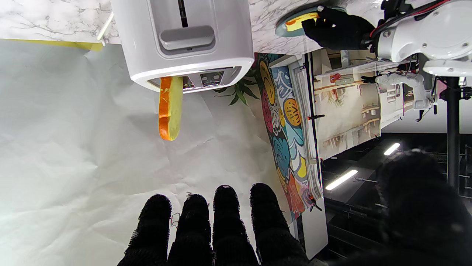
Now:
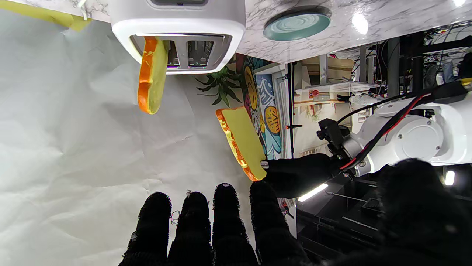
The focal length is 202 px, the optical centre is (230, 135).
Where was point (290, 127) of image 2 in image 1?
[312, 118]
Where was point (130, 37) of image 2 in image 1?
[147, 80]
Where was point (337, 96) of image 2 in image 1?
[362, 77]
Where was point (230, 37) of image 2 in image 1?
[239, 67]
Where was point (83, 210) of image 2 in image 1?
[120, 216]
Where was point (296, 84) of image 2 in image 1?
[315, 69]
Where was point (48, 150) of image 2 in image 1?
[84, 164]
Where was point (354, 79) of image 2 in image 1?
[379, 58]
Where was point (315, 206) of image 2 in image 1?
[345, 194]
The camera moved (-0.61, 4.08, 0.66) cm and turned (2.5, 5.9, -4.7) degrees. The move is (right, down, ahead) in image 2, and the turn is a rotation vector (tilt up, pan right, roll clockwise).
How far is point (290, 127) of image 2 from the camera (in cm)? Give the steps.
Same point in image 1: (312, 118)
Lens distortion: small
Corrected for the turn = (312, 118) rotated by (-2.5, -5.9, 4.7) degrees = (289, 133)
Disparity in y = 133 − 127 = 6 px, too small to triangulate
Depth by eye ≈ 142.2 cm
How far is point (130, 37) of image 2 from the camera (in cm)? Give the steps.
Same point in image 1: (147, 80)
Lens distortion: small
Corrected for the turn = (147, 80) rotated by (-2.5, -5.9, 4.7) degrees = (127, 79)
Disparity in y = 79 − 37 = 42 px
Pixels from centre = 79 − 135 = -56 px
Depth = (focal length × move down − pixels from centre × move ahead) / disparity = (202 × 4.08 − (-56) × 0.66) / 42 = (824.16 − (-36.96)) / 42 = 861.12 / 42 = 20.5 cm
